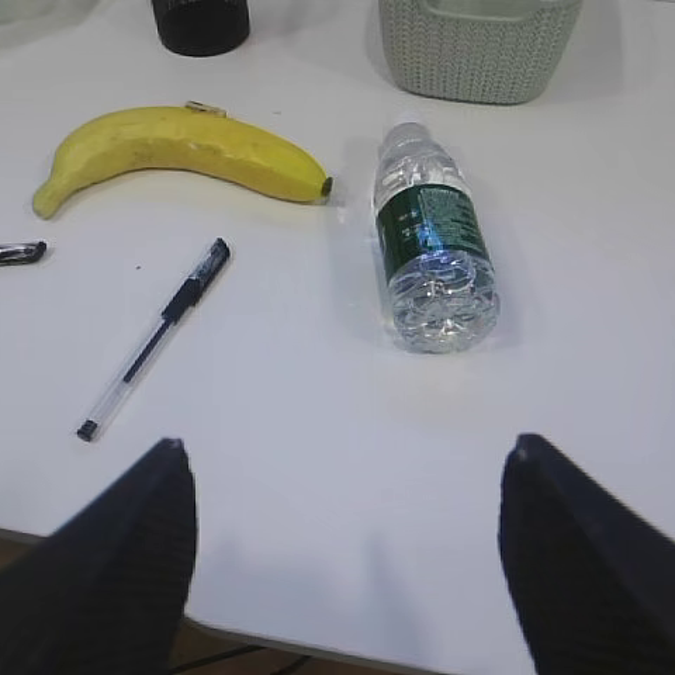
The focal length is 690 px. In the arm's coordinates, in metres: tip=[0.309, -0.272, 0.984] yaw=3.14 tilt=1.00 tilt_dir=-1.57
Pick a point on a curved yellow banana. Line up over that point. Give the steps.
Curved yellow banana: at (197, 139)
Spot straight below the gripper: (341, 637)
Error right in the picture ≈ -0.093 m
Error up in the picture ≈ 0.307 m
Picture right, in the arm's axes = (cos(yaw), sin(yaw)) = (cos(3.14), sin(3.14)) = (-1.000, 0.002)
Picture up, in the arm's axes = (-sin(yaw), cos(yaw)) = (-0.002, -1.000)
Move = error right × picture right + error up × picture up = -0.093 × (-1.000, 0.002) + 0.307 × (-0.002, -1.000) = (0.092, -0.307) m
Target = tip + move = (0.309, -0.272) + (0.092, -0.307) = (0.401, -0.579) m
Distance to move = √(0.092² + (-0.307)²) = 0.320 m
Lined up already (within 0.02 m)? 0.320 ≥ 0.02, so no
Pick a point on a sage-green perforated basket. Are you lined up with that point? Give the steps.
Sage-green perforated basket: at (459, 49)
Spot straight below the gripper: (341, 637)
Error right in the picture ≈ 0.089 m
Error up in the picture ≈ 0.382 m
Picture right, in the arm's axes = (cos(yaw), sin(yaw)) = (cos(3.14), sin(3.14)) = (-1.000, 0.002)
Picture up, in the arm's axes = (-sin(yaw), cos(yaw)) = (-0.002, -1.000)
Move = error right × picture right + error up × picture up = 0.089 × (-1.000, 0.002) + 0.382 × (-0.002, -1.000) = (-0.090, -0.382) m
Target = tip + move = (0.309, -0.272) + (-0.090, -0.382) = (0.219, -0.654) m
Distance to move = √((-0.090)² + (-0.382)²) = 0.392 m
Lined up (within 0.02 m)? 0.392 ≥ 0.02, so no
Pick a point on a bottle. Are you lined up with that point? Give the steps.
Bottle: at (440, 277)
Spot straight below the gripper: (341, 637)
Error right in the picture ≈ 0.054 m
Error up in the picture ≈ 0.165 m
Picture right, in the arm's axes = (cos(yaw), sin(yaw)) = (cos(3.14), sin(3.14)) = (-1.000, 0.002)
Picture up, in the arm's axes = (-sin(yaw), cos(yaw)) = (-0.002, -1.000)
Move = error right × picture right + error up × picture up = 0.054 × (-1.000, 0.002) + 0.165 × (-0.002, -1.000) = (-0.054, -0.165) m
Target = tip + move = (0.309, -0.272) + (-0.054, -0.165) = (0.255, -0.437) m
Distance to move = √((-0.054)² + (-0.165)²) = 0.174 m
Lined up (within 0.02 m)? 0.174 ≥ 0.02, so no
